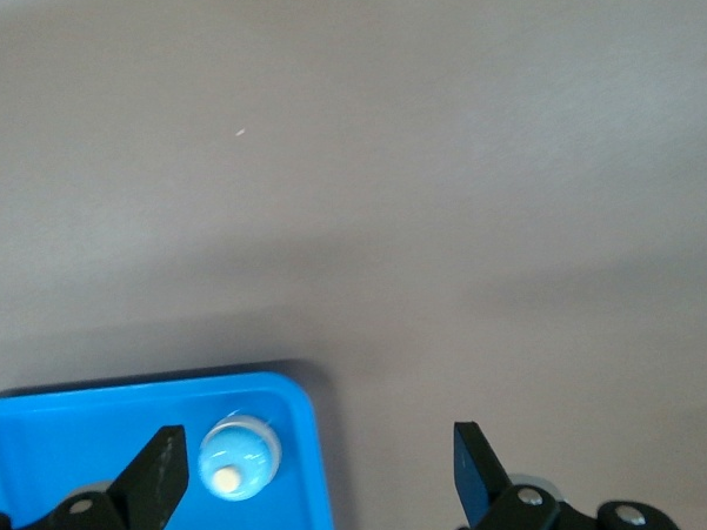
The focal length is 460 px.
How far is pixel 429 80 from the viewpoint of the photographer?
0.327m

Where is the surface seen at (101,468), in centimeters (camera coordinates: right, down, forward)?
(-22.2, 18.0, 39.6)

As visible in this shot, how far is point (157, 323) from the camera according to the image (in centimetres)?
37.4

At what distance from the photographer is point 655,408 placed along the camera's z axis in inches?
13.58

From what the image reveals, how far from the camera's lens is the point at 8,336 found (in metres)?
0.389

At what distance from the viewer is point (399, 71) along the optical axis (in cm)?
32.8

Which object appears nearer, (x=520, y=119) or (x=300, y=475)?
(x=520, y=119)

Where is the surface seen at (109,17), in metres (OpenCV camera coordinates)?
(-0.185, -0.189, 0.342)

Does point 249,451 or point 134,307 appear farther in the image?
point 134,307

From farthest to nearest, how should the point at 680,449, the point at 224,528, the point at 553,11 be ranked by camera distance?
the point at 224,528 → the point at 680,449 → the point at 553,11

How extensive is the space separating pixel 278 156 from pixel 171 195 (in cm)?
9.2

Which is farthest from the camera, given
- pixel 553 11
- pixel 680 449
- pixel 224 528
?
pixel 224 528

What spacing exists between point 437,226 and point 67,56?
0.314 metres

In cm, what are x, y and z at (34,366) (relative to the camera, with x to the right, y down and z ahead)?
(-27.8, 8.8, 39.0)

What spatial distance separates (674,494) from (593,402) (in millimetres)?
98

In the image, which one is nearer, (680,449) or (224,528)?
(680,449)

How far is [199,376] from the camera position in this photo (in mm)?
377

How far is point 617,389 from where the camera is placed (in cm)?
34.6

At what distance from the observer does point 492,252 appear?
34.0 cm

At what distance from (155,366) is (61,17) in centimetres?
28.4

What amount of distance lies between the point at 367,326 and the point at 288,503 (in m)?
0.171

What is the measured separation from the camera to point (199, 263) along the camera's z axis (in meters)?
0.363

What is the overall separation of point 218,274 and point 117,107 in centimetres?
15.2
